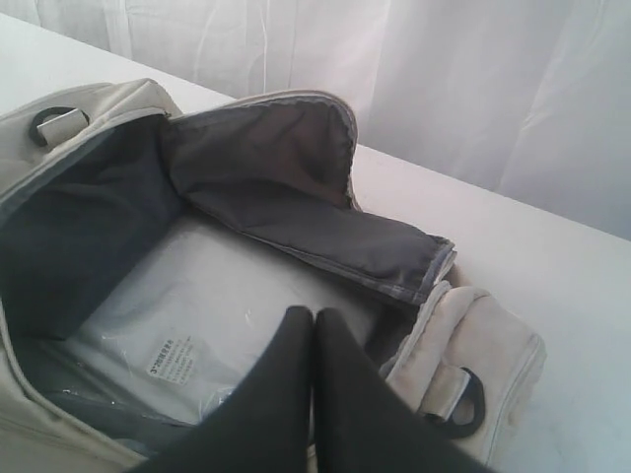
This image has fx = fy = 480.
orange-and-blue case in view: N
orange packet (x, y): can't see any orange packet
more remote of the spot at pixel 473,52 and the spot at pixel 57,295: the spot at pixel 473,52
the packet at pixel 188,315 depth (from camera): 394 millimeters
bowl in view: N
